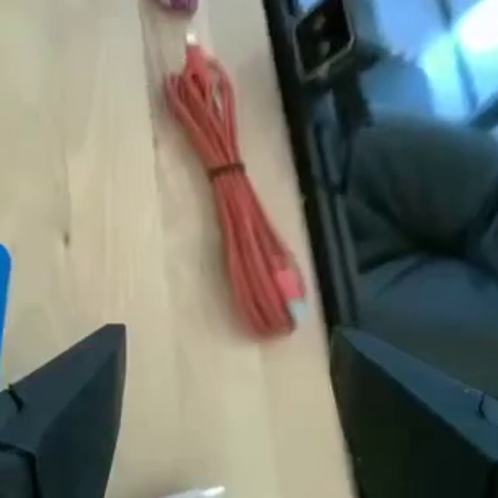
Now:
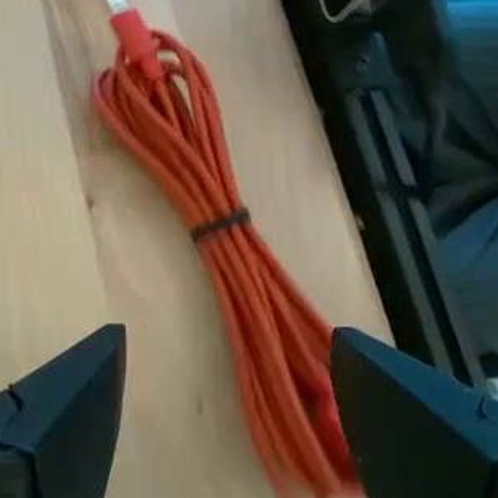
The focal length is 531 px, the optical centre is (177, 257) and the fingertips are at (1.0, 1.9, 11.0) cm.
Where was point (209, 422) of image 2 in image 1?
[208, 281]
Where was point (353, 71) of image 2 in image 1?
[312, 111]
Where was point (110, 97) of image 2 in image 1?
[176, 89]
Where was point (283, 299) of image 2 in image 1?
[257, 215]
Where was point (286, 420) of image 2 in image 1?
[251, 276]
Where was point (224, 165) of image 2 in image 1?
[234, 139]
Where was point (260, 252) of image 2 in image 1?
[248, 188]
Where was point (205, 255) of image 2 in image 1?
[216, 186]
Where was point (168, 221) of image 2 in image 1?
[198, 167]
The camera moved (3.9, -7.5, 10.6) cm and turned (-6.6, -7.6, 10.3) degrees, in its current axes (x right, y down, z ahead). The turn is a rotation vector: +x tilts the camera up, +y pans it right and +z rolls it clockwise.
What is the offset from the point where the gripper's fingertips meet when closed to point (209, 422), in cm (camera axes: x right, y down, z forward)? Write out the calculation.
Match in image 1: (208, 281)
Lens distortion: small
Corrected for the turn = (208, 281) rotated by (6.6, 7.6, -10.3) degrees = (278, 207)
Shift in y = 207 - 422 = -215 px
Pixels from centre = 207 - 257 = -50 px
Depth = (focal length · move down - pixels from centre · move ahead) / shift = (531 · (-7.5) - (-50) · 10.6) / (-215) = (-3982.5 - (-530)) / (-215) = -3452.5 / (-215) = 16.1 cm
Right of the camera = (x - centre x) · depth / focal length = (209 - 177) · 16.1 / 531 = 1.0 cm
Down from the camera = (y - centre y) · depth / focal length = (422 - 257) · 16.1 / 531 = 5.0 cm
From the fingertips = (right, down, depth) - fingertips = (1.0, 5.0, 16.1) - (1.0, 1.9, 11.0) = (0.0, 3.1, 5.1) cm
Between the fingers? no
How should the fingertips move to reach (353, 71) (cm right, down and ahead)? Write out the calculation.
Match in image 1: (312, 111)
Lens distortion: small
Corrected for the turn = (312, 111) rotated by (6.6, 7.6, -10.3) degrees = (360, 4)
Shift in y = 4 - 71 = -67 px
Pixels from centre = 4 - 257 = -253 px
Depth = (focal length · move down - pixels from centre · move ahead) / shift = (531 · (-7.5) - (-253) · 10.6) / (-67) = (-3982.5 - (-2681.8)) / (-67) = -1300.7 / (-67) = 19.4 cm
Right of the camera = (x - centre x) · depth / focal length = (353 - 177) · 19.4 / 531 = 6.4 cm
Down from the camera = (y - centre y) · depth / focal length = (71 - 257) · 19.4 / 531 = -6.8 cm
From the fingertips = (right, down, depth) - fingertips = (6.4, -6.8, 19.4) - (1.0, 1.9, 11.0) = (5.4, -8.7, 8.4) cm
Between the fingers? no
